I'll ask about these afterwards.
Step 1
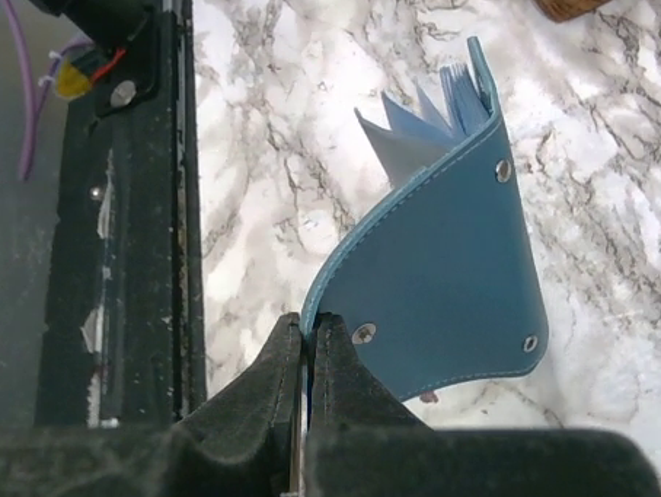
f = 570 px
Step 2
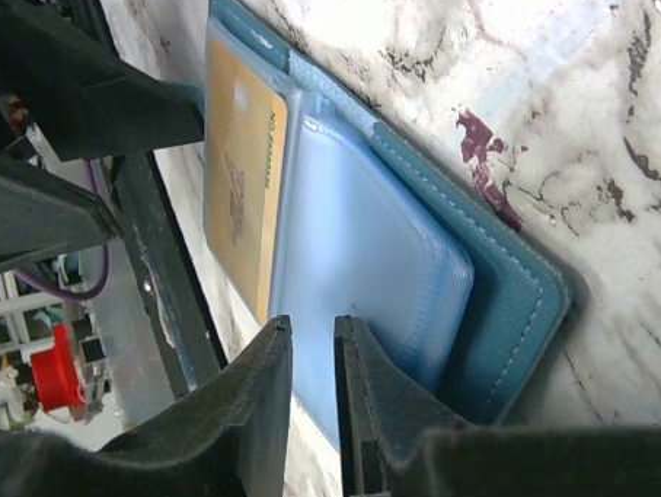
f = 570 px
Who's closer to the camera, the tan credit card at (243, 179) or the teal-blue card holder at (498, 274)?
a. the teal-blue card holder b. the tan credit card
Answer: a
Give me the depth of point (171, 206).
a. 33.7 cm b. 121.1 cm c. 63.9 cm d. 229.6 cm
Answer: a
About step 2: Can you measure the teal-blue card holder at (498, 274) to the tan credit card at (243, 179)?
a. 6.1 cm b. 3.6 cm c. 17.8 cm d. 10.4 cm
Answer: d
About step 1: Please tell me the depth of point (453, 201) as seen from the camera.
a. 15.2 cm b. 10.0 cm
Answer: a
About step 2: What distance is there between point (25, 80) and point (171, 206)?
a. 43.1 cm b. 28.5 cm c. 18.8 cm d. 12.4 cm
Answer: d
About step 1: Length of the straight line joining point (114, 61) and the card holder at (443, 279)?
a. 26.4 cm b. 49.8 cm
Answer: b
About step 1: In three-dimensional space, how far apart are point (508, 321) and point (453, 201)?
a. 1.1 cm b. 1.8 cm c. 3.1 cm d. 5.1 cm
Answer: d
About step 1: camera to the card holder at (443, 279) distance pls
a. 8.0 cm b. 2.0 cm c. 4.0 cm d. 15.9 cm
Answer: d
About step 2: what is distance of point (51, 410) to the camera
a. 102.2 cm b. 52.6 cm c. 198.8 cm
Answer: a
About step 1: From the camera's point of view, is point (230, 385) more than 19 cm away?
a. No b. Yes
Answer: a
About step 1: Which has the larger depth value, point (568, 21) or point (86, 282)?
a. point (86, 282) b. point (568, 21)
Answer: a
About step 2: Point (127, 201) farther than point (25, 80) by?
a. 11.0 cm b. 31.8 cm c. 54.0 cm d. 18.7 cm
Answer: d
